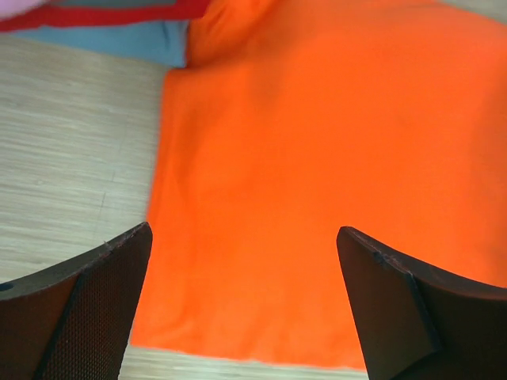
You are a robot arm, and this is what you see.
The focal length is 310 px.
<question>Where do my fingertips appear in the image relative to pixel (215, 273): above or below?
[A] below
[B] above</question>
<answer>[B] above</answer>
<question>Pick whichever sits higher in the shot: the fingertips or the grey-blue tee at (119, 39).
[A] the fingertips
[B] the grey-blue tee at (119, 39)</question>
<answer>[B] the grey-blue tee at (119, 39)</answer>
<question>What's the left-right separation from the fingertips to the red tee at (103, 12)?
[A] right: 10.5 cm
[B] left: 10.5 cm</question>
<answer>[B] left: 10.5 cm</answer>
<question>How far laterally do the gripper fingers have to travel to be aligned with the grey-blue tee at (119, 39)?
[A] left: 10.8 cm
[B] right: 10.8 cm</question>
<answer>[A] left: 10.8 cm</answer>
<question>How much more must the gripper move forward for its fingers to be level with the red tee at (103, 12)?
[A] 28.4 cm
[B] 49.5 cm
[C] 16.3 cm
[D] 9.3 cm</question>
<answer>[C] 16.3 cm</answer>
